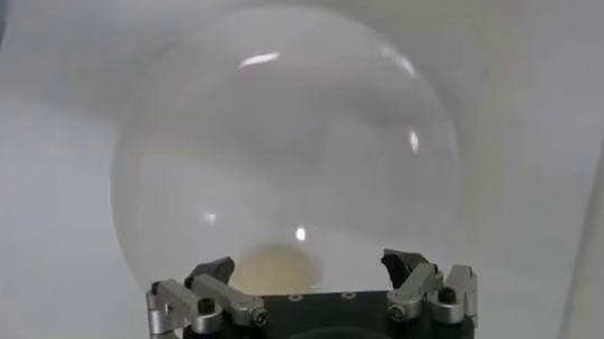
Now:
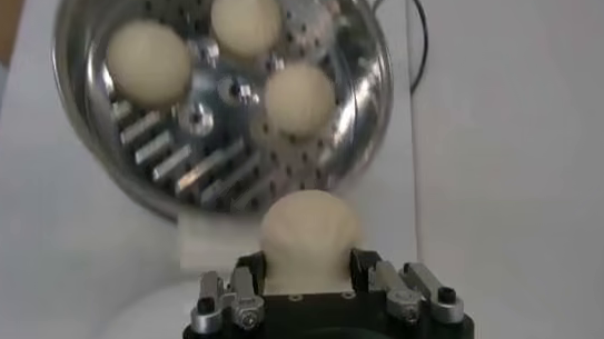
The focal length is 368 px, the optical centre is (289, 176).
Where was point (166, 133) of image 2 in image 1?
out of view
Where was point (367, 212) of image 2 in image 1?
[568, 5]
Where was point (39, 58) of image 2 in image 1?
out of view
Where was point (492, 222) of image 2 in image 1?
out of view
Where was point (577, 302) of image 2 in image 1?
out of view
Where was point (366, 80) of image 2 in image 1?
out of view
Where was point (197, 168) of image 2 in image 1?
out of view
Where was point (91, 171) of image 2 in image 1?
out of view
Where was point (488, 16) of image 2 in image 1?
out of view
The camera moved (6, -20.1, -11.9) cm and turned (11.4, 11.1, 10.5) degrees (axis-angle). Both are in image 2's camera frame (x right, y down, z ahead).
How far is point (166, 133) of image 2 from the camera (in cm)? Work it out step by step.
In image 1: out of view, so can't triangulate
Depth ≈ 36.3 cm
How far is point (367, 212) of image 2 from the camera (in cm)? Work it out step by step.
In image 1: (568, 5)
Lens distortion: small
Corrected for the turn = (568, 5) rotated by (-11.4, -11.1, -10.5) degrees = (432, 67)
Shift in y = 67 - 212 = -145 px
Pixels from centre = 67 - 176 = -109 px
Depth = (focal length * move down - pixels from centre * move ahead) / shift = (368 * (-20.1) - (-109) * (-11.9)) / (-145) = (-7396.8 - 1297.1) / (-145) = -8693.9 / (-145) = 60.0 cm
